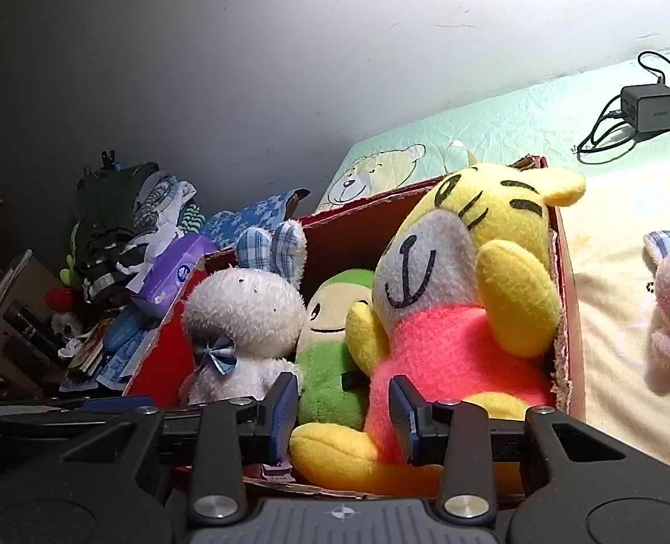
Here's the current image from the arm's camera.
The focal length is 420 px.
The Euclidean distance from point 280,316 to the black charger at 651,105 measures 404 mm.
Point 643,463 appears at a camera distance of 56 mm.
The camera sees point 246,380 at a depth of 244 mm.
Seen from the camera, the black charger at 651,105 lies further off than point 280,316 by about 55 mm.
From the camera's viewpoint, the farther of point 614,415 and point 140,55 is point 140,55.
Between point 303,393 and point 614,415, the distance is 190 mm.
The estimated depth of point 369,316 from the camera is 224 mm.
